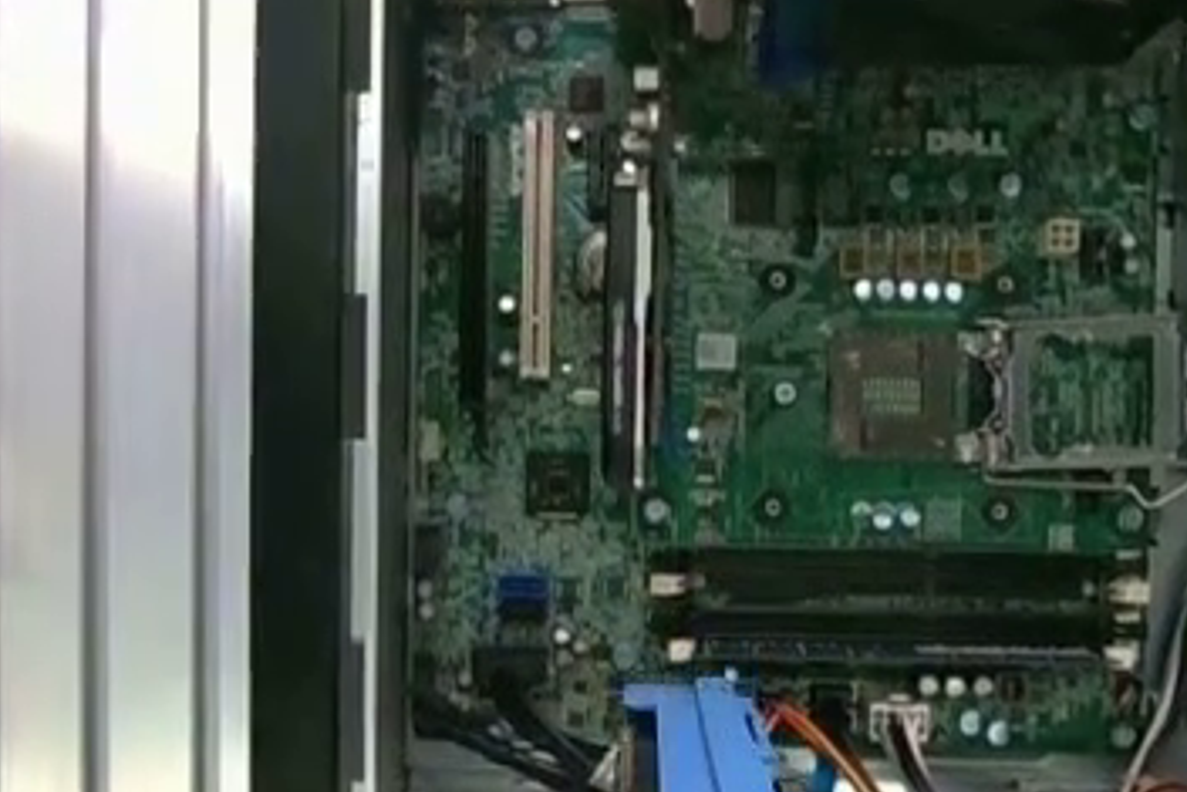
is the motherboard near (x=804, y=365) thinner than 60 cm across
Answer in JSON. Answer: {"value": true}
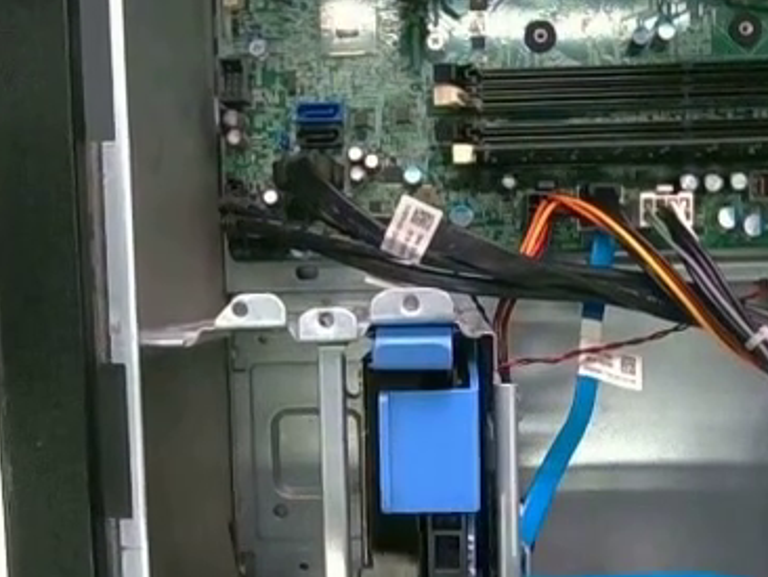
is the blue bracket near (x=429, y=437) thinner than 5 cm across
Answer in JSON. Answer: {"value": true}
